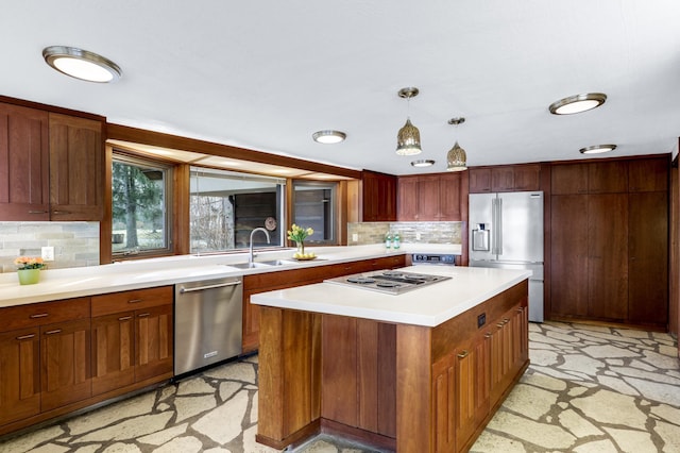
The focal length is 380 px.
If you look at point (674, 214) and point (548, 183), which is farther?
point (548, 183)

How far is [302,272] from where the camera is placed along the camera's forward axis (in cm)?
427

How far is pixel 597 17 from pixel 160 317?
128 inches

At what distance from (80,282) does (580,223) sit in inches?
220

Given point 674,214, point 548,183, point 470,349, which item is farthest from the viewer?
point 548,183

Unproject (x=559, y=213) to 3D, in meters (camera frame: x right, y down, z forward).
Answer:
(2.99, -0.18, 5.14)

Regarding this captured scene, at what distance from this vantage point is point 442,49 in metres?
1.83

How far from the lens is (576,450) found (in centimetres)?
218

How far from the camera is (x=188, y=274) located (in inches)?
127

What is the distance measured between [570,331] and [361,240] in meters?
3.15

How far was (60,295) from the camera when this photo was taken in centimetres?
240

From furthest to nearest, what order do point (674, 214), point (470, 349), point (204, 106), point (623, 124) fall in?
1. point (674, 214)
2. point (623, 124)
3. point (204, 106)
4. point (470, 349)

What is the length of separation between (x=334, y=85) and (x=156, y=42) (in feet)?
3.28

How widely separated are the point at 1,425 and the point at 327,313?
209cm

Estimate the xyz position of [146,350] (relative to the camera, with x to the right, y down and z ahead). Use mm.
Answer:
(-1472, 940, 2857)

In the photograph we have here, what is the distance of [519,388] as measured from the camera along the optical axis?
3.02m

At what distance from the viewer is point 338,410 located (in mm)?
2277

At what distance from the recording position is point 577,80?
223 centimetres

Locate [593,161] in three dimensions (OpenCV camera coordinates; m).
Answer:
(3.30, -0.85, 4.91)

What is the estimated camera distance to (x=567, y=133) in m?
3.62

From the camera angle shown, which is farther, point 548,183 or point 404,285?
point 548,183

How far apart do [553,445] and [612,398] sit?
1.02m

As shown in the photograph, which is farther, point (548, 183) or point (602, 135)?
point (548, 183)
